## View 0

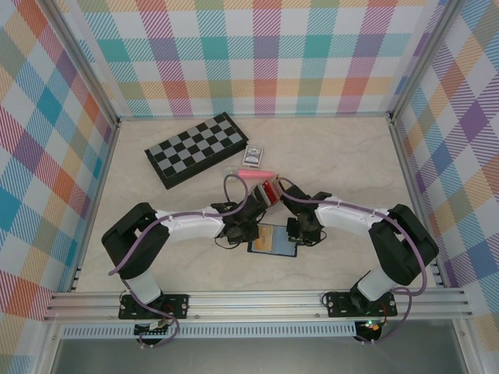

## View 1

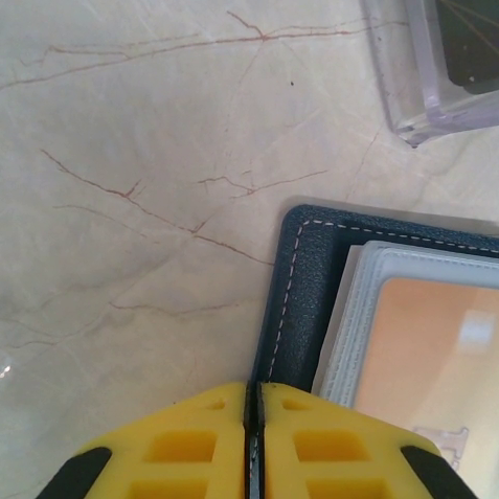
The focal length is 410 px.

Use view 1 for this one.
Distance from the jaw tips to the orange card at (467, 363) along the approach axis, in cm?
0.7 cm

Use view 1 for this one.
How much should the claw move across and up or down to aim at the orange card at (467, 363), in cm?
5.0 cm right; 0.6 cm up

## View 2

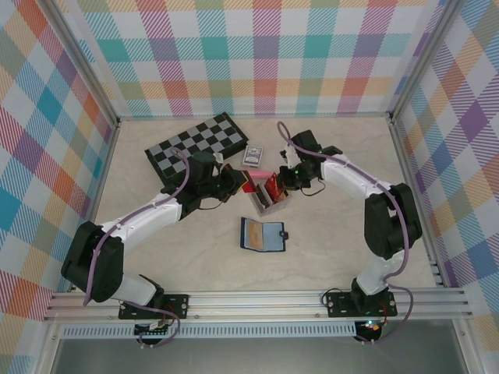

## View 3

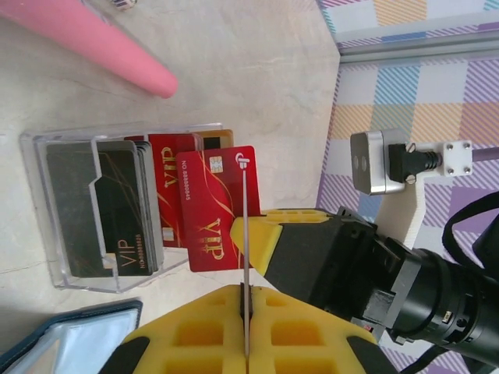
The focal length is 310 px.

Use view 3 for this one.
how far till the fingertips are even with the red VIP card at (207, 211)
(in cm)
11.6 cm

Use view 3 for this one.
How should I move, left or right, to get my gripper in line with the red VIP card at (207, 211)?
left

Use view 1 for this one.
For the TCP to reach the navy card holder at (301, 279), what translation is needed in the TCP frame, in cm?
1.0 cm right; 2.7 cm up; 1.0 cm forward

